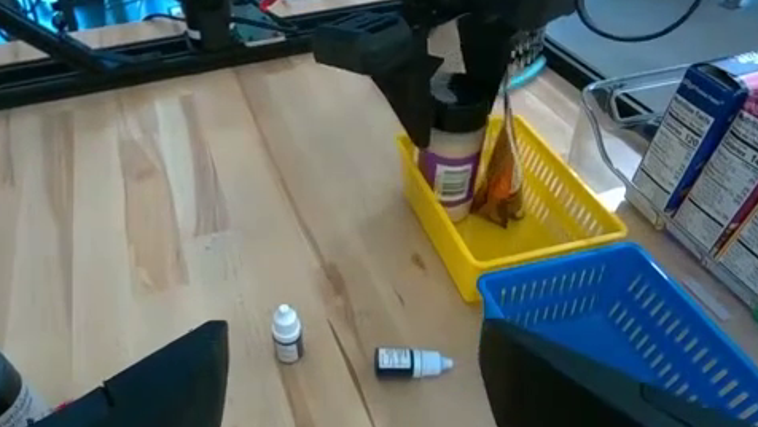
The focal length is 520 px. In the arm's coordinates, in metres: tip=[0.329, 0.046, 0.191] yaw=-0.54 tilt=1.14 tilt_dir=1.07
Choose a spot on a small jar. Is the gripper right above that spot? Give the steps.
Small jar: pixel (451, 163)
Where the gripper would land: below the image
Error right in the image ≈ 0.072 m
Error up in the image ≈ 0.249 m
Image right, in the arm's axes = (cos(yaw), sin(yaw)) = (cos(-0.54), sin(-0.54)) = (0.858, -0.514)
Image up, in the arm's axes = (-sin(yaw), cos(yaw)) = (0.514, 0.858)
Move = error right × image right + error up × image up = 0.072 × (0.858, -0.514) + 0.249 × (0.514, 0.858) = (0.190, 0.177) m
Goal = tip + move = (0.329, 0.046) + (0.190, 0.177) = (0.519, 0.223) m
Distance to move = √(0.190² + 0.177²) = 0.260 m
Lined up (within 0.02 m)? 0.260 ≥ 0.02, so no
